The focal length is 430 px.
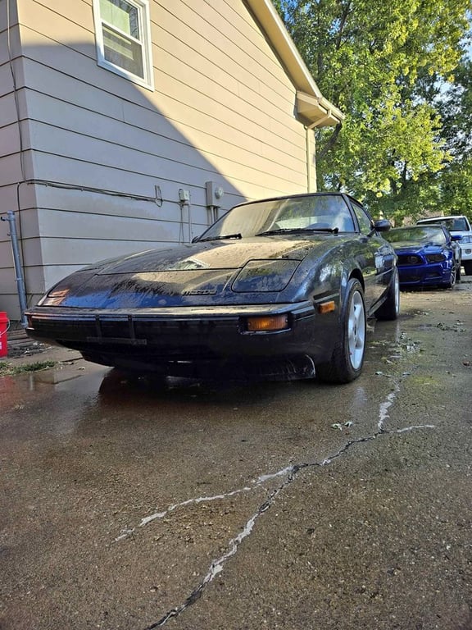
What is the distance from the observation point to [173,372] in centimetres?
249

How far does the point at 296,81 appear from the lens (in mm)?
9961

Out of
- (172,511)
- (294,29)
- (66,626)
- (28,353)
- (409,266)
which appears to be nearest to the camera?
(66,626)

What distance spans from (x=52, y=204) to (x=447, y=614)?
4865 millimetres

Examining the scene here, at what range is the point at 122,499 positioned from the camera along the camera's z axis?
1.63 m

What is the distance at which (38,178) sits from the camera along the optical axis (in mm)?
4578

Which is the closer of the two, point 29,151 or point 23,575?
point 23,575

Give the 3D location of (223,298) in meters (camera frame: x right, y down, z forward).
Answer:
(-0.07, -0.09, 2.25)

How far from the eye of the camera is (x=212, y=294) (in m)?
2.29

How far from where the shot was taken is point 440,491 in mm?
1592

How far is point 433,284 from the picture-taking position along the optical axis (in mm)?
8070

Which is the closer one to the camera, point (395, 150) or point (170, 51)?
point (170, 51)

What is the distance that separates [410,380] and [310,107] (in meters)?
8.94

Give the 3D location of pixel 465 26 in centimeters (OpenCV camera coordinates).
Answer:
(717, -902, 1350)

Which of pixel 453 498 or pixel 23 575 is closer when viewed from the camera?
pixel 23 575

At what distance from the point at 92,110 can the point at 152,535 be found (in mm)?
5151

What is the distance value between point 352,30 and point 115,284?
1423 cm

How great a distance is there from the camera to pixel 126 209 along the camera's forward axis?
5766 millimetres

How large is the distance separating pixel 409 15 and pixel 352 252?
1310 centimetres

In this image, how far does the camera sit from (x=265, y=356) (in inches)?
86.4

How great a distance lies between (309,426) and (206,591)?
1.16m

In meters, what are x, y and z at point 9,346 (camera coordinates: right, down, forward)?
(-2.28, 0.32, 4.33)

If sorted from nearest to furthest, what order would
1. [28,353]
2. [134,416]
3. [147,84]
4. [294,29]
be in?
[134,416] < [28,353] < [147,84] < [294,29]
